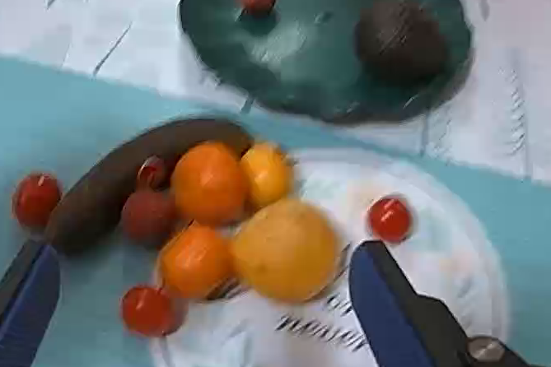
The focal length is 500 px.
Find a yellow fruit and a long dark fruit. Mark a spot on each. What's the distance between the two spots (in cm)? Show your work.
Yellow fruit: at (284, 250), depth ≈ 23.0 cm
Long dark fruit: at (119, 185), depth ≈ 28.6 cm
Gap across the image ≈ 9.0 cm
Depth gap = 28.6 − 23.0 = 5.6 cm
Distance = √(gap across the image² + depth gap²) = √(9.0² + 5.6²) = 10.6 cm
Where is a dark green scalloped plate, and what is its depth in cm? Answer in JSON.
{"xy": [317, 83], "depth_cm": 36.3}
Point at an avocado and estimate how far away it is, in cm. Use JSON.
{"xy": [399, 39], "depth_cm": 32.4}
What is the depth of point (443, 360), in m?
0.07
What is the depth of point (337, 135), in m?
0.33
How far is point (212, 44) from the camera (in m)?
0.39
